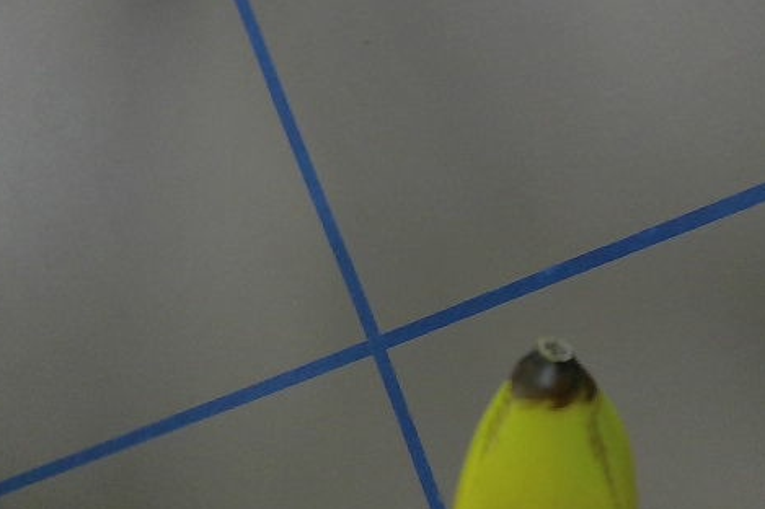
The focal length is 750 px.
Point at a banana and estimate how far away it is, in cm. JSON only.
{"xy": [547, 478], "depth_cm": 12.6}
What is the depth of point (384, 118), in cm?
49.8
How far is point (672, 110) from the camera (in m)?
0.449
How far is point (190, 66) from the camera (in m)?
0.539
